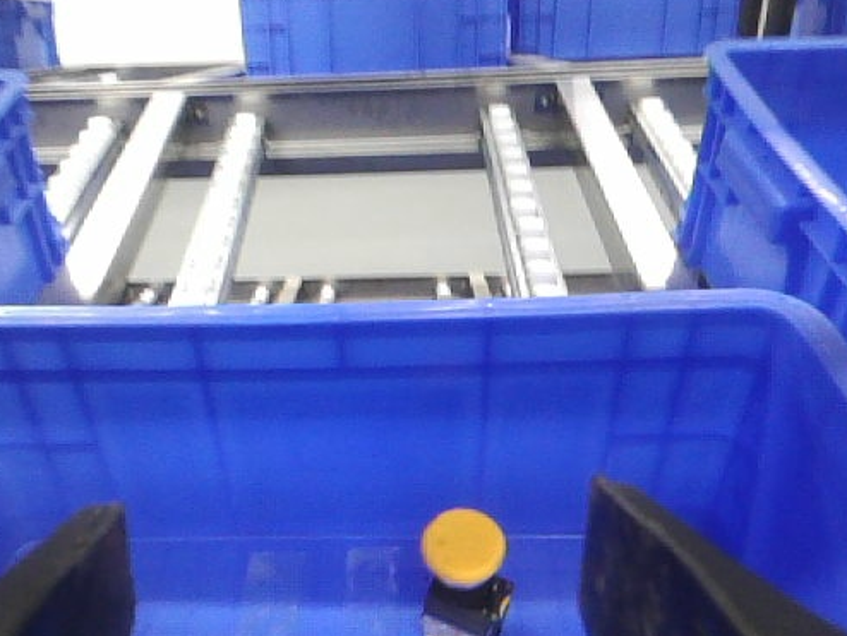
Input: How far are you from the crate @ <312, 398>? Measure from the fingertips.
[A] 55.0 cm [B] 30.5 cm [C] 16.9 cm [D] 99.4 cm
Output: B
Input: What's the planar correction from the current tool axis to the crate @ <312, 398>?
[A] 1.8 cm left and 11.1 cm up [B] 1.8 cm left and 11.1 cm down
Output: B
